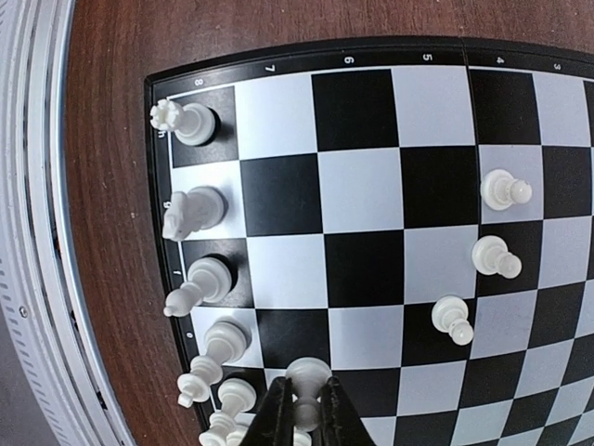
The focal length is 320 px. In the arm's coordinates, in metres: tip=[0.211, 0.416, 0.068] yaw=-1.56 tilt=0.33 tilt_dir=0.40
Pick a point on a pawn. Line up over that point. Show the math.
Pawn: at (307, 377)
Going straight down, the gripper lands at: (306, 389)
Offset right in the image ≈ 0.000 m
Offset up in the image ≈ 0.006 m
Image right, in the arm's axes = (cos(yaw), sin(yaw)) = (cos(-1.56), sin(-1.56)) = (0.011, -1.000)
Image up, in the arm's axes = (-sin(yaw), cos(yaw)) = (1.000, 0.011)
Move = offset right × image right + offset up × image up = 0.000 × (0.011, -1.000) + 0.006 × (1.000, 0.011) = (0.006, 0.000) m
Goal = tip + move = (0.211, 0.416) + (0.006, 0.000) = (0.217, 0.416) m
Distance to move = √(0.006² + 0.000²) = 0.006 m
Lined up before the move (within 0.02 m)? 0.006 < 0.02, so yes
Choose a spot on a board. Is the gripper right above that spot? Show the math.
Board: at (361, 176)
Going straight down, the gripper lands at: (306, 389)
Offset right in the image ≈ 0.018 m
Offset up in the image ≈ 0.068 m
Image right, in the arm's axes = (cos(yaw), sin(yaw)) = (cos(-1.56), sin(-1.56)) = (0.011, -1.000)
Image up, in the arm's axes = (-sin(yaw), cos(yaw)) = (1.000, 0.011)
Move = offset right × image right + offset up × image up = 0.018 × (0.011, -1.000) + 0.068 × (1.000, 0.011) = (0.068, -0.017) m
Goal = tip + move = (0.211, 0.416) + (0.068, -0.017) = (0.279, 0.399) m
Distance to move = √(0.068² + (-0.017)²) = 0.070 m
Lined up (within 0.02 m)? 0.070 ≥ 0.02, so no
